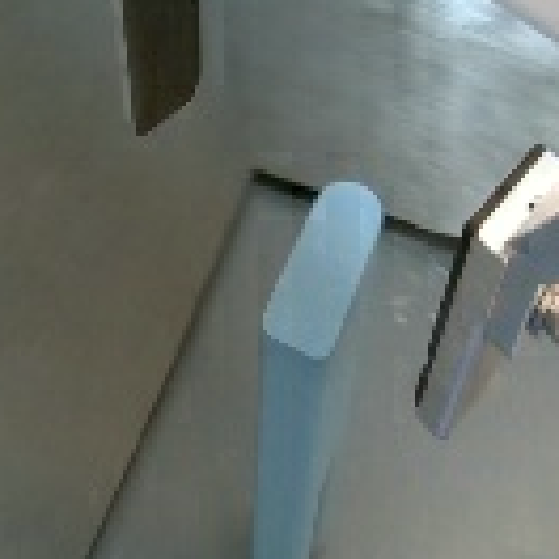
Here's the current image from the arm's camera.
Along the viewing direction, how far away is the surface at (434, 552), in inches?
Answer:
approx. 12 inches
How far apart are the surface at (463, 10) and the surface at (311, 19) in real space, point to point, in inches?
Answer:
approx. 3 inches
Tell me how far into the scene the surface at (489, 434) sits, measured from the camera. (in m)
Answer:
approx. 0.34 meters
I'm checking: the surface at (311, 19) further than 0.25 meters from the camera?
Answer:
yep
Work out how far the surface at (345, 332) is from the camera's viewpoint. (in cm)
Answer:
approx. 18 centimeters
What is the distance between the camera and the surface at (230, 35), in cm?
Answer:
approx. 43 centimeters
